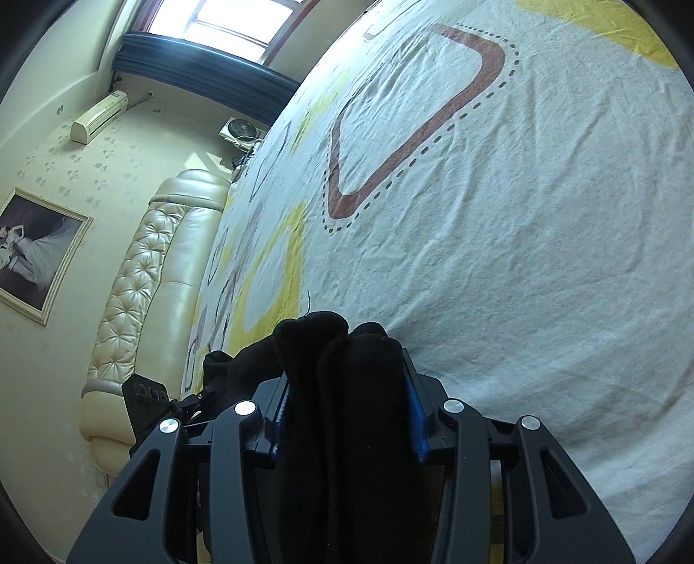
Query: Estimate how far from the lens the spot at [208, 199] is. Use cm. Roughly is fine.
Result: 144 cm
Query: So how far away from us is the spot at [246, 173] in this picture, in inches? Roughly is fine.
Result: 51 in
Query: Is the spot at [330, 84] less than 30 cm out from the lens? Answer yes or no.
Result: no
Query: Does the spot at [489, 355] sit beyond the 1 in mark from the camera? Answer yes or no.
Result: yes
